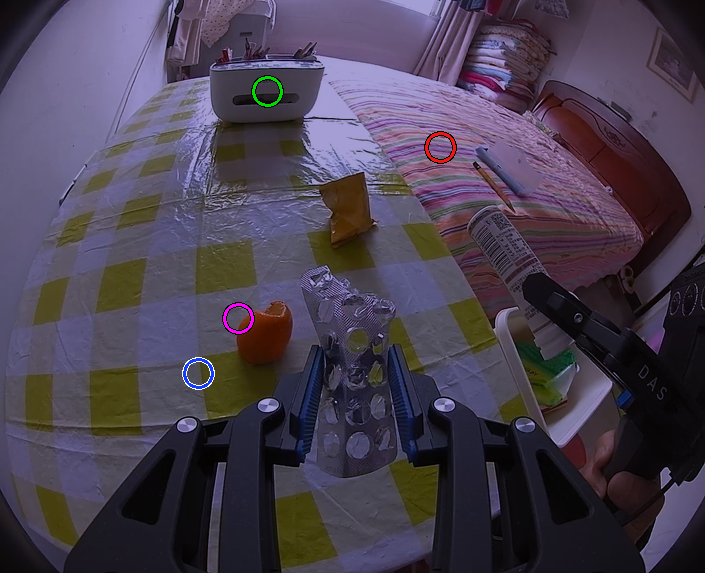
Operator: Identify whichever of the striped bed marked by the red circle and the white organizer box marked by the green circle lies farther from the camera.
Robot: The striped bed.
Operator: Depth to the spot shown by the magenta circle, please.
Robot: Roughly 203mm.
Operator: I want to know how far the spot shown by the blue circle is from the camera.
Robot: Roughly 170mm.
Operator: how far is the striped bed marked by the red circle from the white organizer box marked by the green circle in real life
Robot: Roughly 353mm.
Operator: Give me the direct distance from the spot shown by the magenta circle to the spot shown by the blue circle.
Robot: Roughly 56mm.
